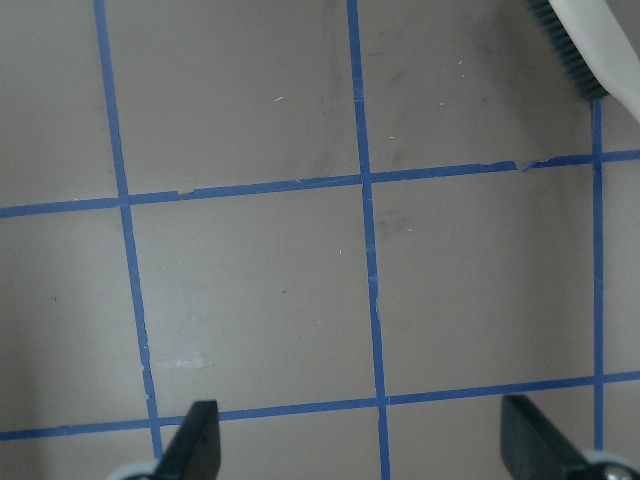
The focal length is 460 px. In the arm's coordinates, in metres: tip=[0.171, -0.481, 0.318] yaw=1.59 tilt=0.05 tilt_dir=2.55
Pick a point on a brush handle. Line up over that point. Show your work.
Brush handle: at (590, 22)
Going straight down, the gripper lands at: (327, 278)
Error right in the image ≈ 0.233 m
Error up in the image ≈ 0.230 m
Image right, in the arm's axes = (cos(yaw), sin(yaw)) = (cos(1.59), sin(1.59)) = (-0.019, 1.000)
Image up, in the arm's axes = (-sin(yaw), cos(yaw)) = (-1.000, -0.019)
Move = error right · image right + error up · image up = 0.233 · (-0.019, 1.000) + 0.230 · (-1.000, -0.019) = (-0.234, 0.229) m
Target = tip + move = (0.171, -0.481) + (-0.234, 0.229) = (-0.063, -0.252) m
Distance to move = √((-0.234)² + 0.229²) = 0.327 m
Lined up to begin with (within 0.02 m)? 0.327 ≥ 0.02, so no
